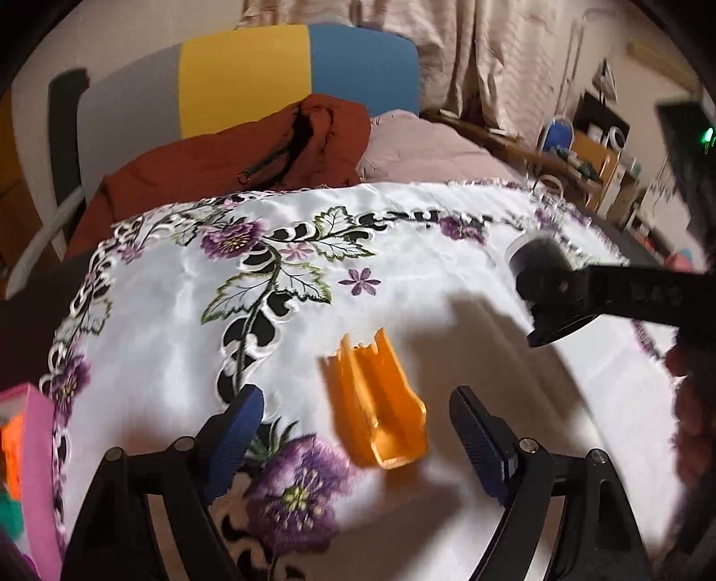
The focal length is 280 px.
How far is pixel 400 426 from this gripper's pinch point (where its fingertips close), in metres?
0.031

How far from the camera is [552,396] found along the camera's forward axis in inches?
5.83

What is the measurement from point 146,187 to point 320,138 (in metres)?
0.362

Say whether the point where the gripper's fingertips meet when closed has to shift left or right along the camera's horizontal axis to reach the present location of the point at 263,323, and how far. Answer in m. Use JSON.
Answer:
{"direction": "left", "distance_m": 0.057}

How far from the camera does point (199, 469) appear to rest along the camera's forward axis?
6.1cm

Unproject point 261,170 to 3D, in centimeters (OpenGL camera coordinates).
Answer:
(-18.3, 27.5, -45.9)

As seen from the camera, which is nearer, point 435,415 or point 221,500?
point 221,500

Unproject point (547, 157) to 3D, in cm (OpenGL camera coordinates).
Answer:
(78.6, 63.6, -78.8)

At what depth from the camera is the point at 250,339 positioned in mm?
157

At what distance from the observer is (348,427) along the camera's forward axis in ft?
0.422

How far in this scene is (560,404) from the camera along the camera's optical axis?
0.144 metres

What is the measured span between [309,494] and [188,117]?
33.52 inches

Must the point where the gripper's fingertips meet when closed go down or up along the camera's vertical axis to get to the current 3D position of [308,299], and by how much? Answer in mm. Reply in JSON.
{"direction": "up", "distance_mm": 44}

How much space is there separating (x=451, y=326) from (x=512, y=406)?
0.070 m

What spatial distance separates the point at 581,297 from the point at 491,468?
89 mm

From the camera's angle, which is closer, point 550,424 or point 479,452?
point 479,452

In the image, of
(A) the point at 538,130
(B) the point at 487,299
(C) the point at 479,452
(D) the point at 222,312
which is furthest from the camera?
(A) the point at 538,130

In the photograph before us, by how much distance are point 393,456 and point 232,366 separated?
0.099 meters

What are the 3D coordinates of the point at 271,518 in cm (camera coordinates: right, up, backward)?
(-3.7, -9.2, -9.3)

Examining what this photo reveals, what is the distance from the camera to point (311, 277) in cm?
19.9

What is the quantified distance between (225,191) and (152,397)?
15.55 inches

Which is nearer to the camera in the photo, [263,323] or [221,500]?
[221,500]

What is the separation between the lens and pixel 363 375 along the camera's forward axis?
140 mm

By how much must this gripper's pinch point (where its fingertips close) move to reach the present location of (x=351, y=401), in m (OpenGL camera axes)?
(-0.002, -0.010, -0.005)

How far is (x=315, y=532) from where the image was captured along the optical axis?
9.0 cm

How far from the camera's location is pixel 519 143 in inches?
31.37

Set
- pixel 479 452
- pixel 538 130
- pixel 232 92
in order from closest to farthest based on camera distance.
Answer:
pixel 479 452, pixel 232 92, pixel 538 130
